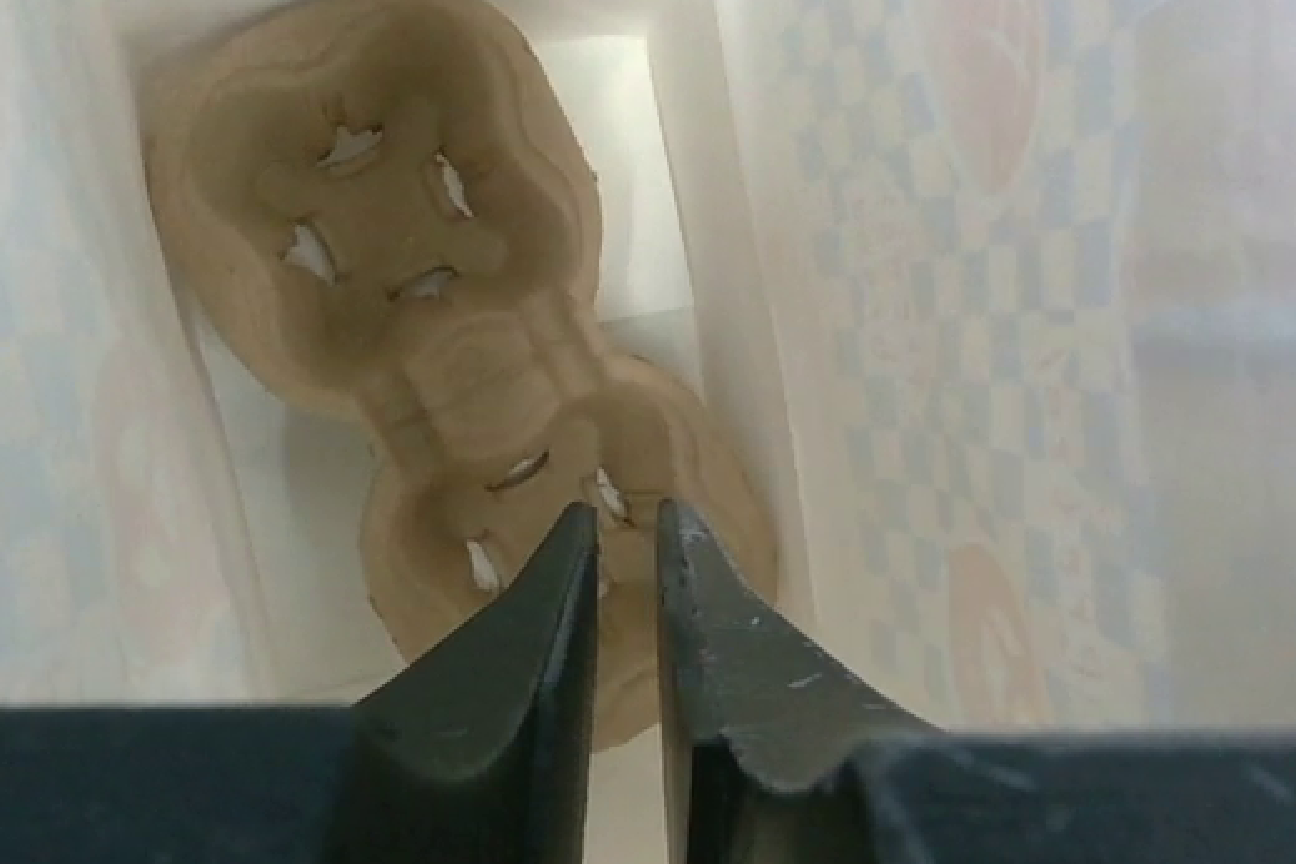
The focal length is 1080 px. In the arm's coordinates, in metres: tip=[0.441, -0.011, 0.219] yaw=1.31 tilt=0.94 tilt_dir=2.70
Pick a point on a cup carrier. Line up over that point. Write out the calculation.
Cup carrier: pixel (413, 263)
Going straight down, the gripper lands at: (492, 485)
Error right in the image ≈ -0.022 m
Error up in the image ≈ 0.063 m
Image right, in the arm's axes = (cos(yaw), sin(yaw)) = (cos(1.31), sin(1.31)) = (0.258, 0.966)
Image up, in the arm's axes = (-sin(yaw), cos(yaw)) = (-0.966, 0.258)
Move = error right × image right + error up × image up = -0.022 × (0.258, 0.966) + 0.063 × (-0.966, 0.258) = (-0.067, -0.005) m
Goal = tip + move = (0.441, -0.011) + (-0.067, -0.005) = (0.374, -0.016) m
Length of the move = √((-0.067)² + (-0.005)²) = 0.067 m
Lined up before the move (within 0.02 m)? 0.067 ≥ 0.02, so no
